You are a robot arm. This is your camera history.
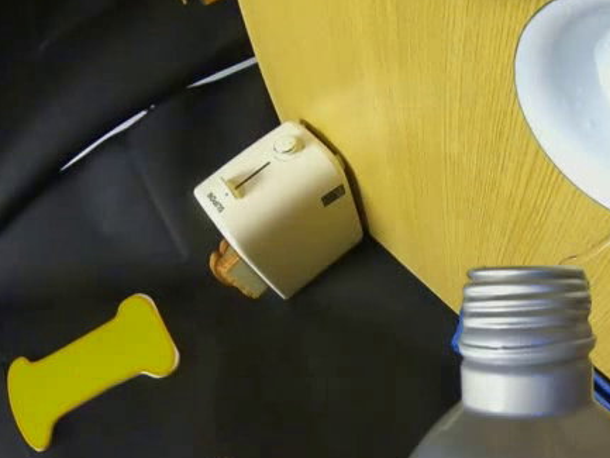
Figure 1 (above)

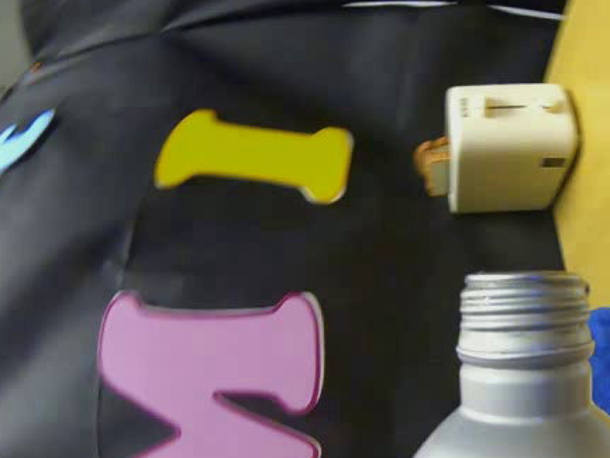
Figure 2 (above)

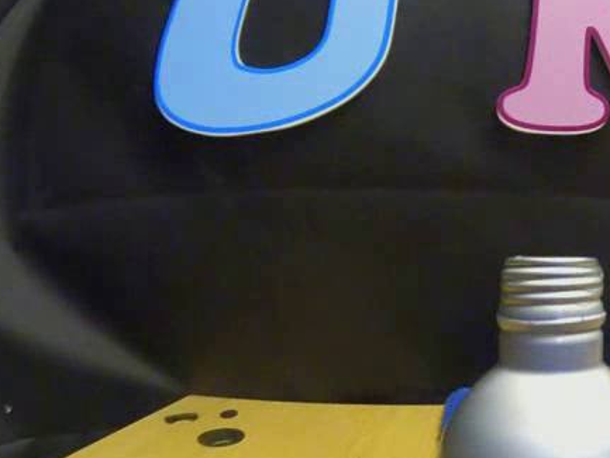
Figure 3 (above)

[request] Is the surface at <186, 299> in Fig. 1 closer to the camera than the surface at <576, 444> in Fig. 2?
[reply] No
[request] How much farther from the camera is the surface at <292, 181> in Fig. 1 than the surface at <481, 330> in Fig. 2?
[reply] 38.3 cm
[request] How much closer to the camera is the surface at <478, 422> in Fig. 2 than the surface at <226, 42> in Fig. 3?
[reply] 41.6 cm
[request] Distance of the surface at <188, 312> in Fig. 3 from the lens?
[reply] 49.8 cm
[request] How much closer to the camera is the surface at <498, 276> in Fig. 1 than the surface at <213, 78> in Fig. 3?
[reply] 40.7 cm
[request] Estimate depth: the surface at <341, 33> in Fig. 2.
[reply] 64.1 cm
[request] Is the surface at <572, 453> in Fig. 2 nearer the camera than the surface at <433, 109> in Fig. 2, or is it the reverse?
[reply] The surface at <572, 453> in Fig. 2
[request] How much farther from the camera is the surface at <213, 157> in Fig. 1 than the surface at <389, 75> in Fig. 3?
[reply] 20.2 cm
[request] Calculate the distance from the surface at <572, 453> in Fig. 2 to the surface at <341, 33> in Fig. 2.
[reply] 69.5 cm
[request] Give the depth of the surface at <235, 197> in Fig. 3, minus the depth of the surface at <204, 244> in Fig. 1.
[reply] -12.4 cm
